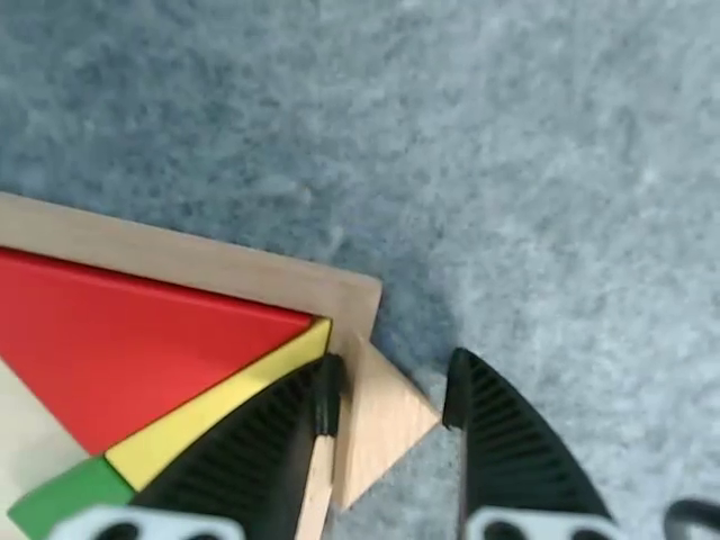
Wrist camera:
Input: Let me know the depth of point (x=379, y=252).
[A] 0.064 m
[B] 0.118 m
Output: [B]
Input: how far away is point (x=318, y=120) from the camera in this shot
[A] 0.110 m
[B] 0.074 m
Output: [A]
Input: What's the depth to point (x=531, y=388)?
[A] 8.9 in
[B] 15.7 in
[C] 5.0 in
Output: [C]
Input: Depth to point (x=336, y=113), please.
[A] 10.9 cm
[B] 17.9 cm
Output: [A]
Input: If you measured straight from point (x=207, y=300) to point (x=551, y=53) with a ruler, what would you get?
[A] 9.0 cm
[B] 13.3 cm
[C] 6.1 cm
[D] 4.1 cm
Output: [A]
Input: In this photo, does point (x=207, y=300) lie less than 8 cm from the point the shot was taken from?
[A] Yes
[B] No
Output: [B]
